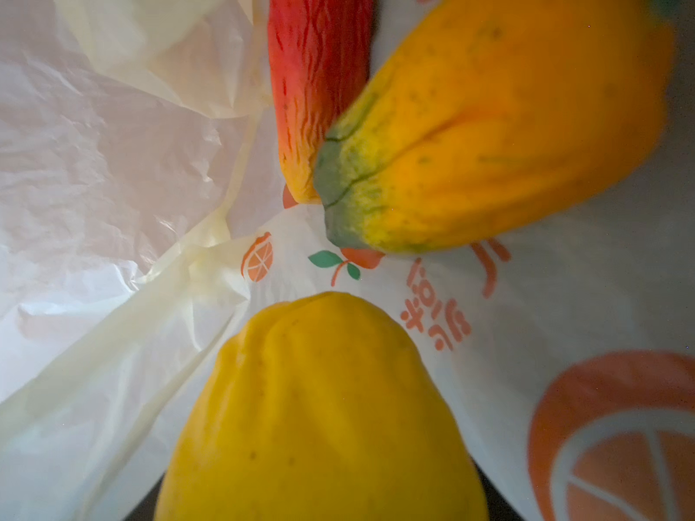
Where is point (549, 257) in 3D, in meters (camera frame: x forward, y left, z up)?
(0.083, -0.055, 0.001)

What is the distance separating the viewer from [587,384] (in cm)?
8.3

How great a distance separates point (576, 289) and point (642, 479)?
43mm

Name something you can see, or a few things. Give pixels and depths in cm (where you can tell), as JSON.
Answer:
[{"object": "orange-yellow mango", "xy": [501, 122]}, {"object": "red ribbed fruit", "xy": [311, 81], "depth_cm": 11.8}, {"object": "yellow pear-like fruit", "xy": [319, 406]}]

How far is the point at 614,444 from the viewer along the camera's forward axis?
3.13 inches

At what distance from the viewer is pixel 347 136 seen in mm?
78

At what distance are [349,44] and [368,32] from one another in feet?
0.036

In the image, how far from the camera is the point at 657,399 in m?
0.070

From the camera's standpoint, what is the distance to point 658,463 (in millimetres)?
72

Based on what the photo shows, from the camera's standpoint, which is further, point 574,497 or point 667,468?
point 574,497

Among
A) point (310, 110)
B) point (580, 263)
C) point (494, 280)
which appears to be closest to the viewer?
point (580, 263)

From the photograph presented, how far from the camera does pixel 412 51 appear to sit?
5.6 cm

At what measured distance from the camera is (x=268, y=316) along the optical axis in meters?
0.076

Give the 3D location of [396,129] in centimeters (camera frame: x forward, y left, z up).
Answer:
(6.2, -1.0, 2.6)

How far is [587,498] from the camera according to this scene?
3.46 inches

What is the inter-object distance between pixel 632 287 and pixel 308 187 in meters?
0.118

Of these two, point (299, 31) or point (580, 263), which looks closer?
point (580, 263)

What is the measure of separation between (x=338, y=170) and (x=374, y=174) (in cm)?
1.8
